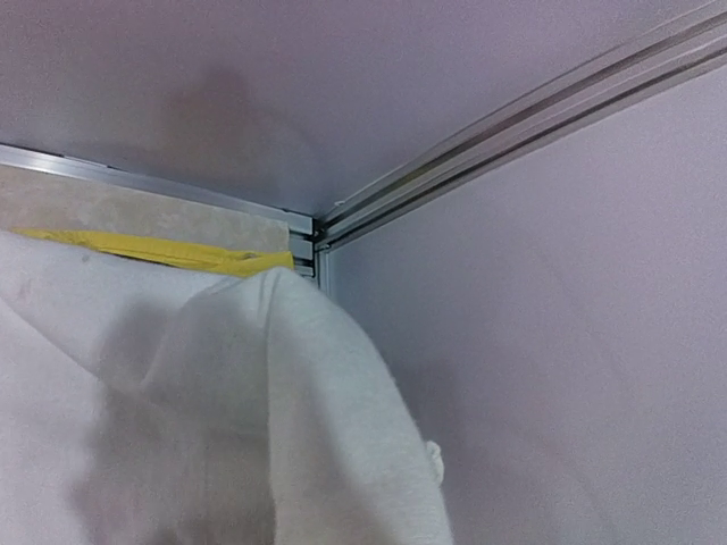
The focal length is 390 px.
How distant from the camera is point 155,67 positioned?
0.645ft

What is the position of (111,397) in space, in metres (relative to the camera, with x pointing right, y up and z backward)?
(-0.147, -0.074, -0.184)

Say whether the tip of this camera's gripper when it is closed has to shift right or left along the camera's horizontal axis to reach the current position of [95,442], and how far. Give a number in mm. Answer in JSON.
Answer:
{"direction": "left", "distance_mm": 154}

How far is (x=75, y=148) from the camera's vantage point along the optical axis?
24.8cm

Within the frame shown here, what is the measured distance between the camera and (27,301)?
0.552 ft

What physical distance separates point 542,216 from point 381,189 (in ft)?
0.53

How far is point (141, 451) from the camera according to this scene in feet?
0.59

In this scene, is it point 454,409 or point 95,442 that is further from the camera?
point 454,409

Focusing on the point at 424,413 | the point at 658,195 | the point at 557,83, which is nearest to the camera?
the point at 658,195

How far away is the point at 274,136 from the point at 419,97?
11.6cm

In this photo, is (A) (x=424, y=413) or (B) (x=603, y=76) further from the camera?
(A) (x=424, y=413)

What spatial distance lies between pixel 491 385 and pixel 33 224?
0.38 meters

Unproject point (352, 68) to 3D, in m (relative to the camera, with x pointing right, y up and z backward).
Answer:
(-0.008, 0.130, -0.227)

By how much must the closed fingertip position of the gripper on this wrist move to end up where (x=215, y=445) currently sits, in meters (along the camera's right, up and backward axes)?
(-0.085, -0.045, -0.097)

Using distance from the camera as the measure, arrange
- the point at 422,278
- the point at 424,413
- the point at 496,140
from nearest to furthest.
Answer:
the point at 496,140 < the point at 424,413 < the point at 422,278

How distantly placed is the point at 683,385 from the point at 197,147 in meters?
0.38

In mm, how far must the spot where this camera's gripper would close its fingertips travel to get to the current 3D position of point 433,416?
239

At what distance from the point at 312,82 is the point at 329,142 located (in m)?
0.07

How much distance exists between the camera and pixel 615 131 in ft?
0.75

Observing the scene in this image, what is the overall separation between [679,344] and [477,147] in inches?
8.42

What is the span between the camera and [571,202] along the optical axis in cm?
25.2

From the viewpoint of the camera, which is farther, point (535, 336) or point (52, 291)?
point (535, 336)

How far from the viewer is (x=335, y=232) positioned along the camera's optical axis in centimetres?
42.6

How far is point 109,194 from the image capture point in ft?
0.89

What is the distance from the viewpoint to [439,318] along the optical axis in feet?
1.09

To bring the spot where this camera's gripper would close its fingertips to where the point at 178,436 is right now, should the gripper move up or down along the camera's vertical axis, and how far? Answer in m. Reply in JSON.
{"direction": "down", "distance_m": 0.042}

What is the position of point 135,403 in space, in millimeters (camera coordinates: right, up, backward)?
(-133, -77, -189)
